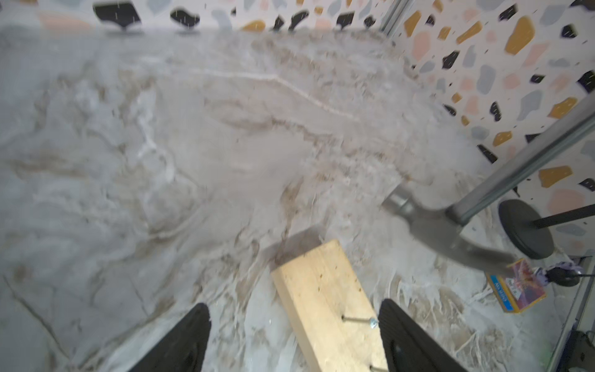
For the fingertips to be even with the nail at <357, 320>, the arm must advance 7 centimeters.
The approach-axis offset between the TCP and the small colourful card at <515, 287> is 17 centimeters.
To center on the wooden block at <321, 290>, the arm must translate right.
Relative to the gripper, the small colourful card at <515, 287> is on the right.
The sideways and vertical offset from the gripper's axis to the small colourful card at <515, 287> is 35 centimeters to the right and 19 centimeters down.
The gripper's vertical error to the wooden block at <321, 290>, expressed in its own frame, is 10 centimeters down.
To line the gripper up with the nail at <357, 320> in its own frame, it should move 7 centimeters to the right and 12 centimeters down.
